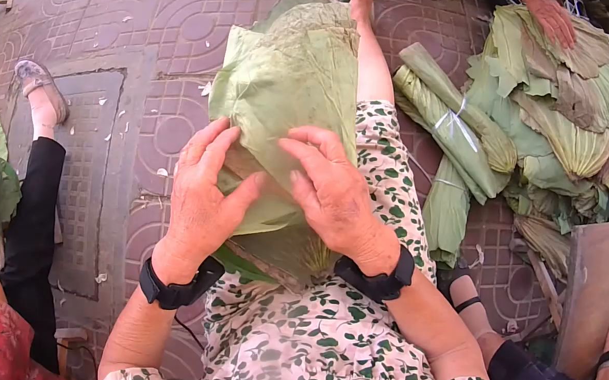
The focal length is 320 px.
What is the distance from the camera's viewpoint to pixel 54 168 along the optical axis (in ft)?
2.06

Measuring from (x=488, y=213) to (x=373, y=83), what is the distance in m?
0.46

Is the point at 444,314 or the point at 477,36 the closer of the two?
the point at 444,314

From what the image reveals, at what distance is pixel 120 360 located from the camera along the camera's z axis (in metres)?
0.27

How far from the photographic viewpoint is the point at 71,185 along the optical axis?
70.6 cm

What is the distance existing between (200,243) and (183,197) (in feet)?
0.16

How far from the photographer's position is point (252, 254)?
0.36 meters

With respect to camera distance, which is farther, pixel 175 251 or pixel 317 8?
pixel 317 8

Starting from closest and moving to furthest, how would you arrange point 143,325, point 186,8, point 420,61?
1. point 143,325
2. point 420,61
3. point 186,8

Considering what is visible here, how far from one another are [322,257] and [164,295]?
0.639ft

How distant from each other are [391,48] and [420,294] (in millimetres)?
668

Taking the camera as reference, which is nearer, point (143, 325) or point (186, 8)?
point (143, 325)

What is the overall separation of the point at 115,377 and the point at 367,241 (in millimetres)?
289

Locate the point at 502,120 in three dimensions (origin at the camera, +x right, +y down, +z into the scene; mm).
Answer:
(498, -174, 674)

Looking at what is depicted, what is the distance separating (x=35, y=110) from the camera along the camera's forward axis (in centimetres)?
59.8

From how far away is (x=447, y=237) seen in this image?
63.8cm

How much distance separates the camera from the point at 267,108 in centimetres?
32.9

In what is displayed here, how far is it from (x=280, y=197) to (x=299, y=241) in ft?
0.19

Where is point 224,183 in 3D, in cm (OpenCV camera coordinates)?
(-8.6, -0.7, 33.7)

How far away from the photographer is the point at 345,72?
0.35 m

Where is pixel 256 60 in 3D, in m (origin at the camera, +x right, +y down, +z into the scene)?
(-0.053, -0.145, 0.332)

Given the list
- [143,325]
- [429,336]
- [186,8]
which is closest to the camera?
[143,325]

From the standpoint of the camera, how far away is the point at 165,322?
29.7 centimetres
